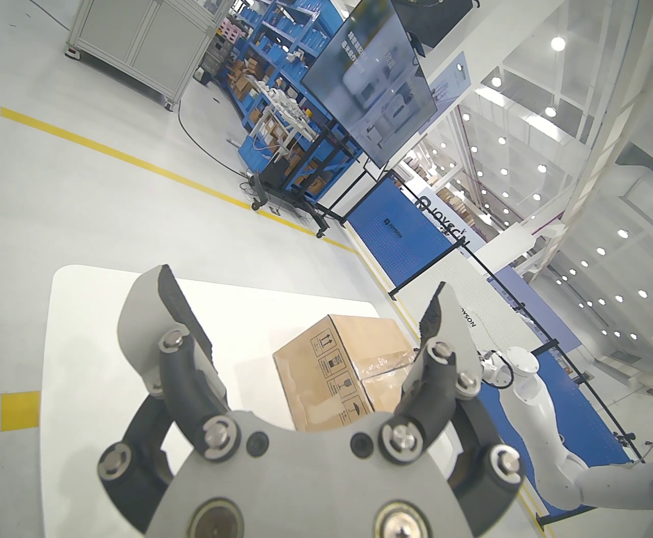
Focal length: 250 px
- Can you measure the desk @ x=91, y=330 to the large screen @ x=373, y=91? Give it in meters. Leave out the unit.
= 2.57
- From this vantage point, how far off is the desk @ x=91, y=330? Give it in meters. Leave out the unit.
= 0.30
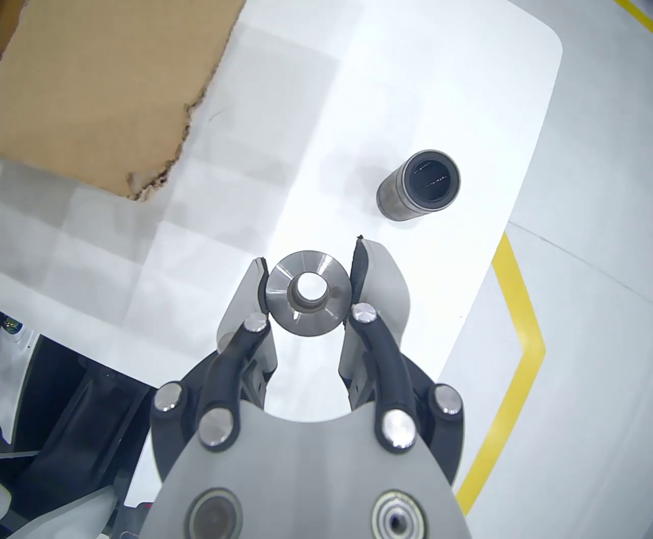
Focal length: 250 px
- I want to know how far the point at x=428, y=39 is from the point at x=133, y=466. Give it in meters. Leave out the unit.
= 0.92
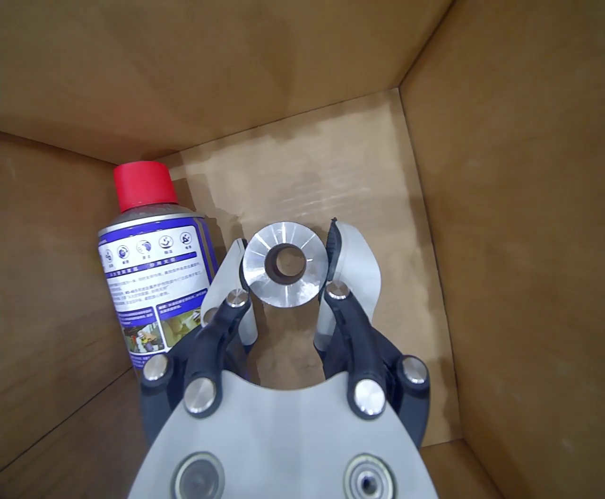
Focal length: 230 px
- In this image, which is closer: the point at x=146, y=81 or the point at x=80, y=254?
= point at x=146, y=81
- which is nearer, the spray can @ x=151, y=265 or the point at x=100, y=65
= point at x=100, y=65
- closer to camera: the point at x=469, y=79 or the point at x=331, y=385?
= point at x=331, y=385
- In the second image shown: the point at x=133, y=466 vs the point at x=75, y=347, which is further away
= point at x=133, y=466
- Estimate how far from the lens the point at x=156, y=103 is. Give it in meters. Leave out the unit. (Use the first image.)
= 2.37
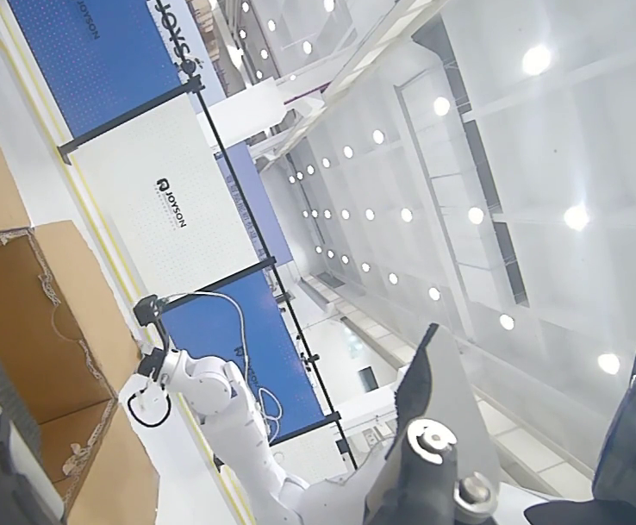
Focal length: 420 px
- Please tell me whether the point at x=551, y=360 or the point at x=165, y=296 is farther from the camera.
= point at x=551, y=360
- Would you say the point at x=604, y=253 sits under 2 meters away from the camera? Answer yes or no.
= No
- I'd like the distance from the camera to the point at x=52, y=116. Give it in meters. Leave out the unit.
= 2.80
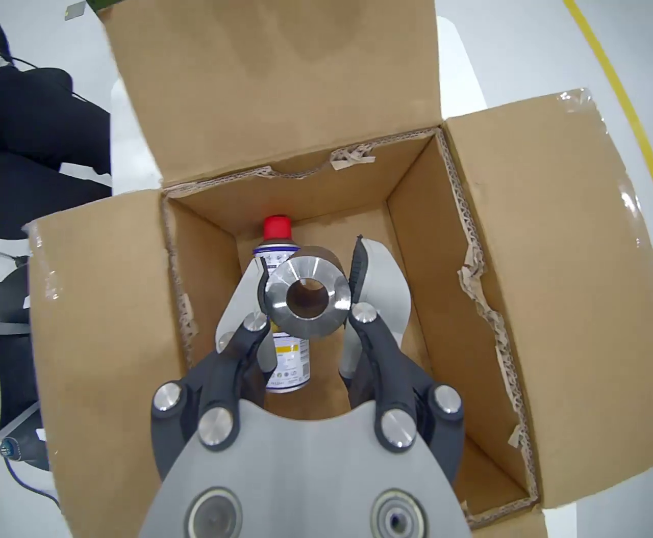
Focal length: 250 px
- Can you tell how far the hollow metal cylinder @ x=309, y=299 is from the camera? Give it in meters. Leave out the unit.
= 0.11
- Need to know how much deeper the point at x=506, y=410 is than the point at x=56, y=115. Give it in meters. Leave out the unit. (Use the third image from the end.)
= 0.02
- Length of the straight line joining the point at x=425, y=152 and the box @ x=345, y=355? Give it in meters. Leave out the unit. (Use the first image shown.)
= 6.76
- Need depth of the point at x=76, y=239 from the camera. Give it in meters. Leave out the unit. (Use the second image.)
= 0.26
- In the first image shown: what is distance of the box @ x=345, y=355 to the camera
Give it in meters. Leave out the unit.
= 0.39
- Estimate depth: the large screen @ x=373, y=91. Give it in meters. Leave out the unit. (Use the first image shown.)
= 2.08
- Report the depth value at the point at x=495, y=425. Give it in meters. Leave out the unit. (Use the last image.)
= 0.19
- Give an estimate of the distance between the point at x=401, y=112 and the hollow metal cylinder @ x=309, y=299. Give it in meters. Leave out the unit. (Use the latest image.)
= 0.16
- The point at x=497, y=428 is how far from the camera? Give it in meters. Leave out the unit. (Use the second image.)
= 0.90
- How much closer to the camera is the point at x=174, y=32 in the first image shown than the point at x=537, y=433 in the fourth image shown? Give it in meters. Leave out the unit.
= 4.14
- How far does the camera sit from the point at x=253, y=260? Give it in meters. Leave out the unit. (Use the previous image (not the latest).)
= 3.21
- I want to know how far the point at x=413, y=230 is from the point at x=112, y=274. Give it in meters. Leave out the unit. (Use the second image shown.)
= 0.33
